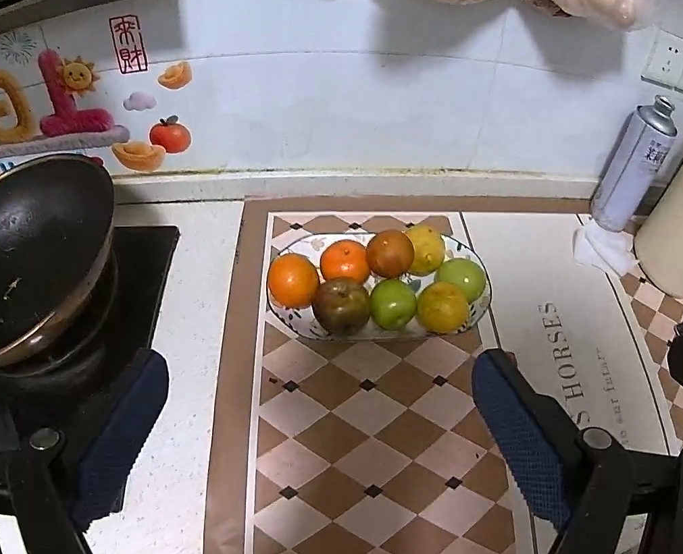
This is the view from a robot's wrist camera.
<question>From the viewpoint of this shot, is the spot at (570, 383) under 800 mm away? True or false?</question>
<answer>True</answer>
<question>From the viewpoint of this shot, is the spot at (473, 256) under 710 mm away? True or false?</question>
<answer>True</answer>
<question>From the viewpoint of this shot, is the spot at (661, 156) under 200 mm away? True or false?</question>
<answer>False</answer>
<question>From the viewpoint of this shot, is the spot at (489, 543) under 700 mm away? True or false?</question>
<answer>True</answer>
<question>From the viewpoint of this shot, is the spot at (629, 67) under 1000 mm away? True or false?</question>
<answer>True</answer>
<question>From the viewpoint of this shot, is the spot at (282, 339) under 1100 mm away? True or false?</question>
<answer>True</answer>
